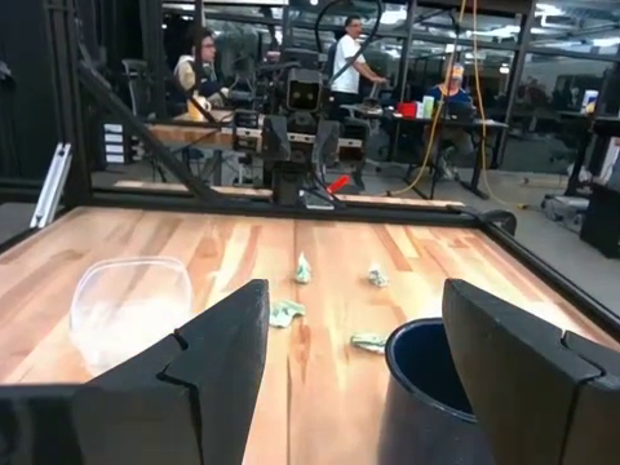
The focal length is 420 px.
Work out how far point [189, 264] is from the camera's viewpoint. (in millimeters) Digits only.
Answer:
549
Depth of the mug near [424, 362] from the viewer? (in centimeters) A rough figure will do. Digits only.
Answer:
22
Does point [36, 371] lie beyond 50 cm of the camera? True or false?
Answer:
False
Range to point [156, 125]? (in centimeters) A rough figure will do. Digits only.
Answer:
171
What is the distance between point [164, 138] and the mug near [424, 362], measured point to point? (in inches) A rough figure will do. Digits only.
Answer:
62
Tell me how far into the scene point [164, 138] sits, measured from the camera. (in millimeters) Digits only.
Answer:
1620
